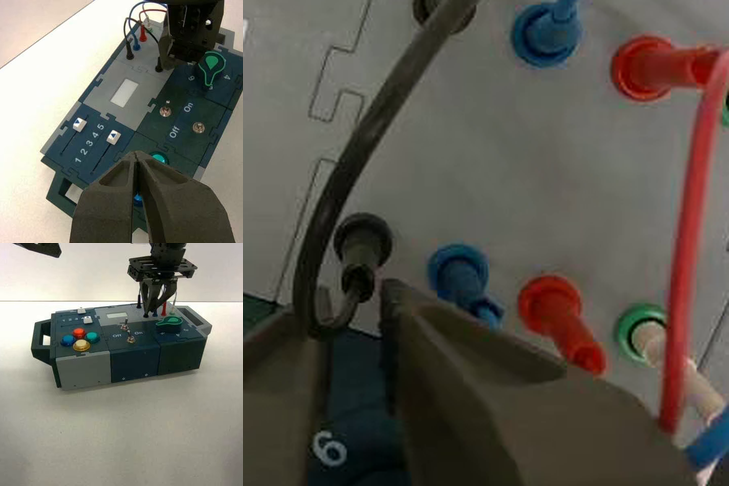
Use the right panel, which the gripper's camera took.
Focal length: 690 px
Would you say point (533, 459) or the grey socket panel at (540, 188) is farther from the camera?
The grey socket panel at (540, 188).
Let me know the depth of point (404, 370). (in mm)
About 123 mm.
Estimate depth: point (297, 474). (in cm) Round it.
About 7 cm.
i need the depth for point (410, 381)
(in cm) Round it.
About 12 cm.
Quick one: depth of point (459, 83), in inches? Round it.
About 6 in.
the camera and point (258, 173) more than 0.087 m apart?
Yes.
